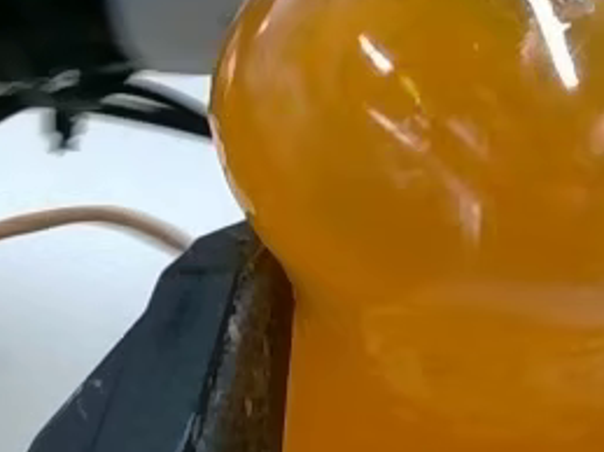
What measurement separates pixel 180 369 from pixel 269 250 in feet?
0.061

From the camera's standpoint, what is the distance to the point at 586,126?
72 millimetres

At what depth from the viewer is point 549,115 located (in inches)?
2.85

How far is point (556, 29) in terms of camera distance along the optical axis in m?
0.073

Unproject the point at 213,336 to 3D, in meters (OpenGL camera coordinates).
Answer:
(-0.007, -0.009, -0.076)

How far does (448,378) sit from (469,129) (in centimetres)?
2.4

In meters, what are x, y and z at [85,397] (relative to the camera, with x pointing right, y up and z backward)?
(-0.016, -0.013, -0.072)

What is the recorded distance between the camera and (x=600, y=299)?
3.01 inches

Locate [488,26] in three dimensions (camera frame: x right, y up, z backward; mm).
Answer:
(15, 16, -74)

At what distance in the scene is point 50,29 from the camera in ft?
0.800

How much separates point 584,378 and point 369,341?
0.020 metres

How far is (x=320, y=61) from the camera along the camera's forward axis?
0.258 feet

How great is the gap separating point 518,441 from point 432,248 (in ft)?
0.076

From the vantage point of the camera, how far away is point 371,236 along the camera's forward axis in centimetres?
7.9

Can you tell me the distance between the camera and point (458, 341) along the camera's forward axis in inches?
3.23

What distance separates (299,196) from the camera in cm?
8.1

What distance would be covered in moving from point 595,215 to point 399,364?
0.024m

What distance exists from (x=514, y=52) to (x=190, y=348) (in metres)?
0.035
